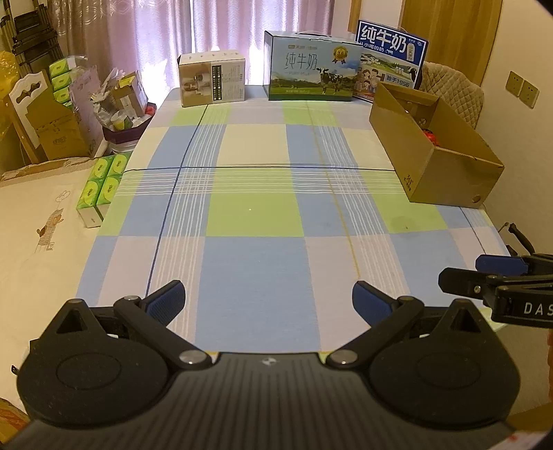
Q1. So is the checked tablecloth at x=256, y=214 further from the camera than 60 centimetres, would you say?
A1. no

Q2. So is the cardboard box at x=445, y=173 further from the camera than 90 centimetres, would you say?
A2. no

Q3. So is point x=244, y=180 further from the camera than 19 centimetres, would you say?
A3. yes

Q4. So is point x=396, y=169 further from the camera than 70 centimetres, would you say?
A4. no

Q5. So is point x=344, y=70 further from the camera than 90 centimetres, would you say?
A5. no

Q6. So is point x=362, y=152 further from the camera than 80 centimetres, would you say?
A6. no

